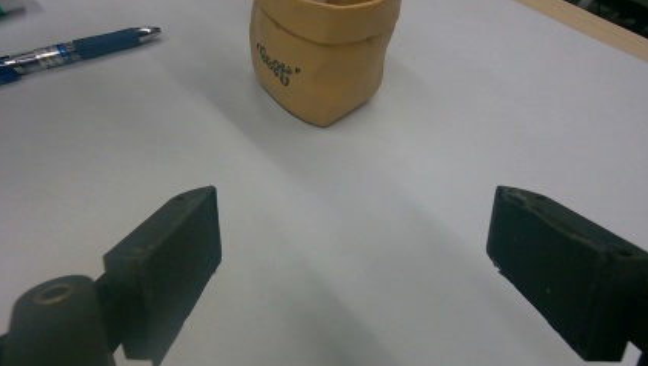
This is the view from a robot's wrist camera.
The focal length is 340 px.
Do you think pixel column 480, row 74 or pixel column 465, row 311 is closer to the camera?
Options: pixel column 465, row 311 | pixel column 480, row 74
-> pixel column 465, row 311
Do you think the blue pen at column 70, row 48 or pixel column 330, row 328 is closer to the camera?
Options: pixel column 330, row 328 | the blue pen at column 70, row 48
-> pixel column 330, row 328
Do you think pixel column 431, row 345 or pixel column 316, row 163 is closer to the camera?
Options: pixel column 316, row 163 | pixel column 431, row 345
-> pixel column 431, row 345
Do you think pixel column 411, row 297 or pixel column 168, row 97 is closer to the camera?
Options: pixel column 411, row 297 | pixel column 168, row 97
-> pixel column 411, row 297
